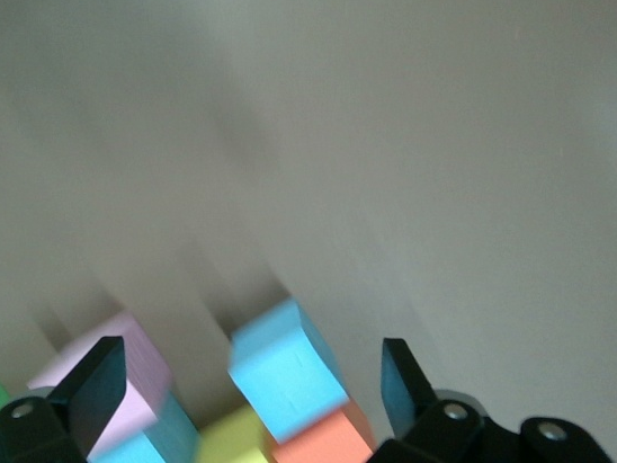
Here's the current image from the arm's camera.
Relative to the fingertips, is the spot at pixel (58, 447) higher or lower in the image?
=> lower
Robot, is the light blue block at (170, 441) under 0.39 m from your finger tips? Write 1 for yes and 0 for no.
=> 1
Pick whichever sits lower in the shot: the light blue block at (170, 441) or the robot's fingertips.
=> the light blue block at (170, 441)
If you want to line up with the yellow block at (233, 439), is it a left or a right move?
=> left
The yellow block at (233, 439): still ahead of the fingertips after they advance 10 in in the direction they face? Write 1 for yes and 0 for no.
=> 0
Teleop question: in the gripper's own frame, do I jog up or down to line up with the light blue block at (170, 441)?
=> down
